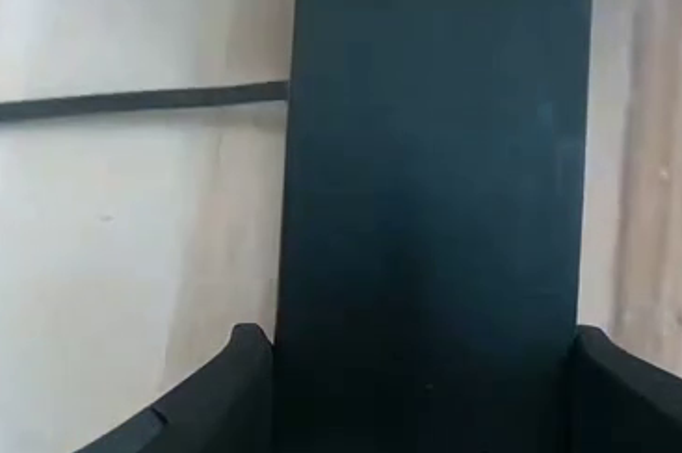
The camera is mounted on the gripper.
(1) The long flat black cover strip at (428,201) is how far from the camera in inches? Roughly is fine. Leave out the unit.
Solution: 4
